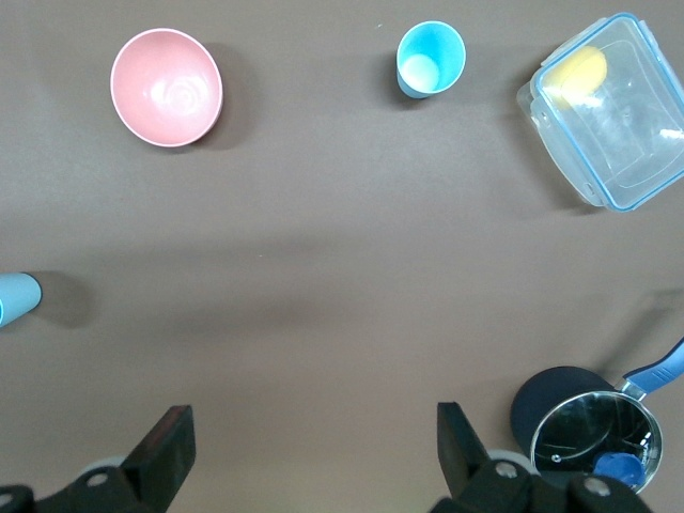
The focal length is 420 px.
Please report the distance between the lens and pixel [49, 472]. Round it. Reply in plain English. Close to 0.65 meters.
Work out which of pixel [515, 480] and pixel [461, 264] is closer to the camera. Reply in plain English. Pixel [515, 480], by the look of it.
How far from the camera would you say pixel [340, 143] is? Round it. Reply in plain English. Approximately 0.55 meters.
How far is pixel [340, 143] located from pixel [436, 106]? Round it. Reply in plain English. Best guess: 0.14 meters.
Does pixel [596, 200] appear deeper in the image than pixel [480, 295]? No.
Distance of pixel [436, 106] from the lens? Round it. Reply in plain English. 0.54 meters from the camera.
